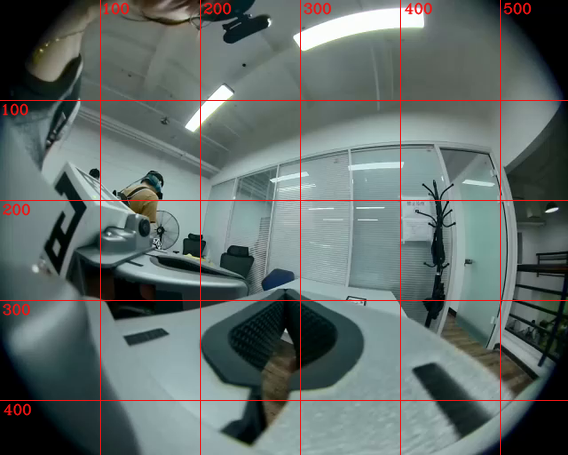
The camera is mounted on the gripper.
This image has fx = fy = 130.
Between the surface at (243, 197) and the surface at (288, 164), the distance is 1.07 m.
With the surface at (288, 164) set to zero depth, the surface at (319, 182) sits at -0.35 m.
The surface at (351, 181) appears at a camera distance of 1.44 m.
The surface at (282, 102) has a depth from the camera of 2.17 m.
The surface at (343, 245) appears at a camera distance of 1.37 m.
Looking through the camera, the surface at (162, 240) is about 2.12 m away.
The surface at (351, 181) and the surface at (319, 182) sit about 0.41 m from each other.
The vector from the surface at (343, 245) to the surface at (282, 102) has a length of 2.90 m.
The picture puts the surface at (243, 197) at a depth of 2.48 m.
